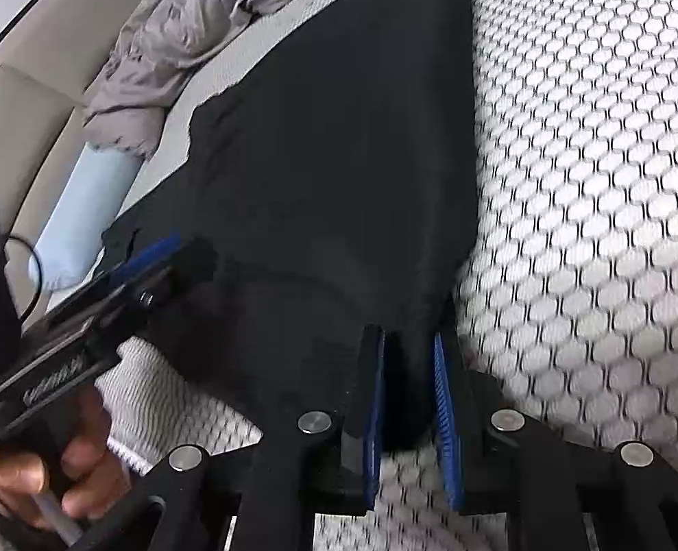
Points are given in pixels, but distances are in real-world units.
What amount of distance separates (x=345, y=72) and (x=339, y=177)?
0.07 meters

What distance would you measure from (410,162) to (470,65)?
5.6cm

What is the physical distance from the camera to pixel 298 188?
0.21 meters

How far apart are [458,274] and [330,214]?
0.07 metres

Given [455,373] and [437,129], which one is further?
[437,129]

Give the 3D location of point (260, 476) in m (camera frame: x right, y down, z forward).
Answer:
(-0.015, 0.037, 0.069)

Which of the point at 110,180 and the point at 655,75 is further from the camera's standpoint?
the point at 110,180

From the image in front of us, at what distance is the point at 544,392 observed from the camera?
0.330 ft

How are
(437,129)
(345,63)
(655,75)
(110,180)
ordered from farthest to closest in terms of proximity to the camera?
(110,180)
(345,63)
(437,129)
(655,75)

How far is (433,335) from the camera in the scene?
0.13m

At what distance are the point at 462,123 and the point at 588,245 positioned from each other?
75mm

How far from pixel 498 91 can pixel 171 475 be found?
0.555 feet

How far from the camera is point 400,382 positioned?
0.13 m

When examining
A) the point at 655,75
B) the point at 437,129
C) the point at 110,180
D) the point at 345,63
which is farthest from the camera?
the point at 110,180

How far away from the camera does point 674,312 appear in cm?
7.9

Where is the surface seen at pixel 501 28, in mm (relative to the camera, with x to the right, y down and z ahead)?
(74, -116, 161)

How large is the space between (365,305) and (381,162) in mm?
64

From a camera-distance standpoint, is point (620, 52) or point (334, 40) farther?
point (334, 40)

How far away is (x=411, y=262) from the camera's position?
14.3cm

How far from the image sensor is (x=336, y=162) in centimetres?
19.4

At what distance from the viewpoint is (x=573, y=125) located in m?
0.12

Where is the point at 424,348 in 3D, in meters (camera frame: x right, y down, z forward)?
(0.026, 0.023, 0.125)

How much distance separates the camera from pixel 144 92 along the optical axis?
0.83 m
